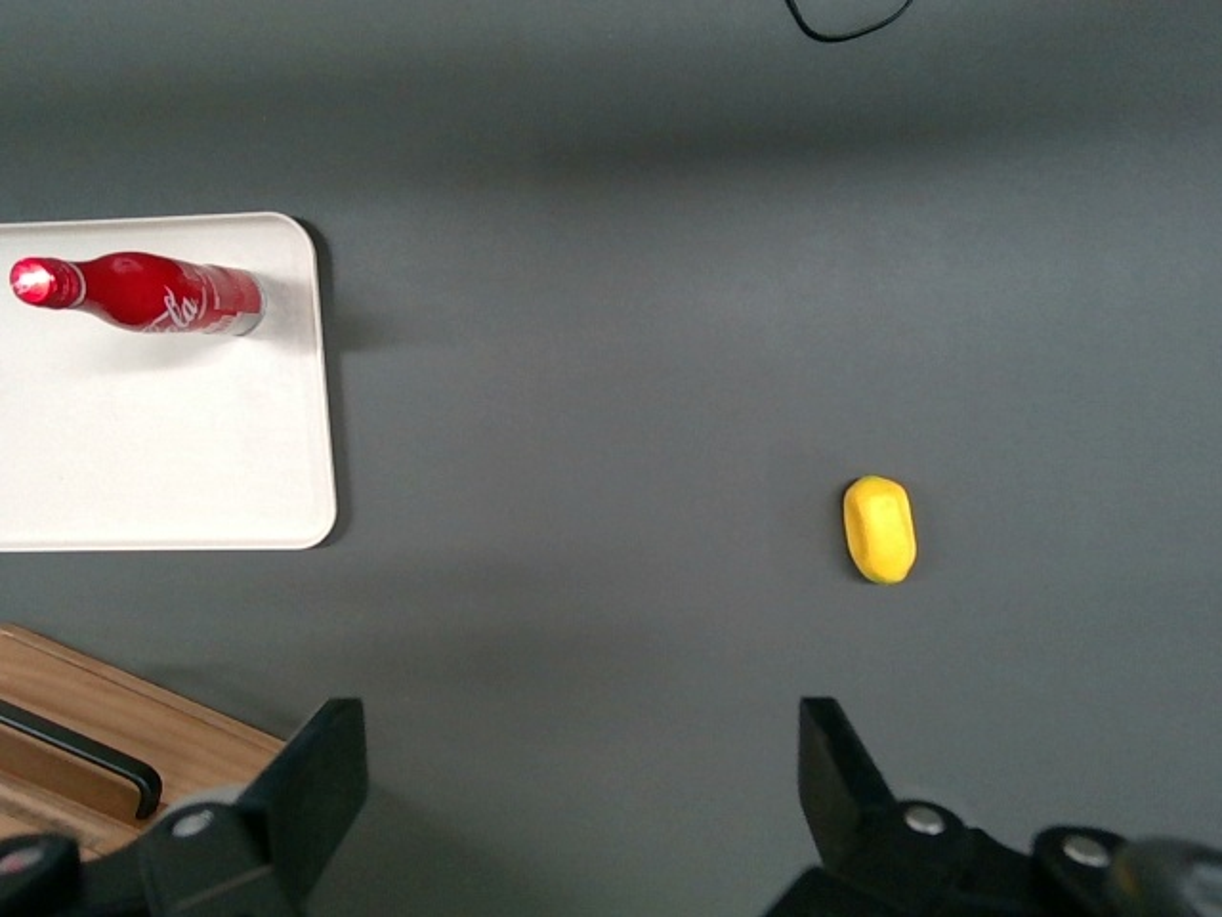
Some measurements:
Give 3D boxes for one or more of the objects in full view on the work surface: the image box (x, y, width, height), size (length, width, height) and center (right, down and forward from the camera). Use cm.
1. yellow oval object: [844, 476, 72, 109], [7.5, 4.6, 4.3], [19.9, 5.2, 54.8] cm

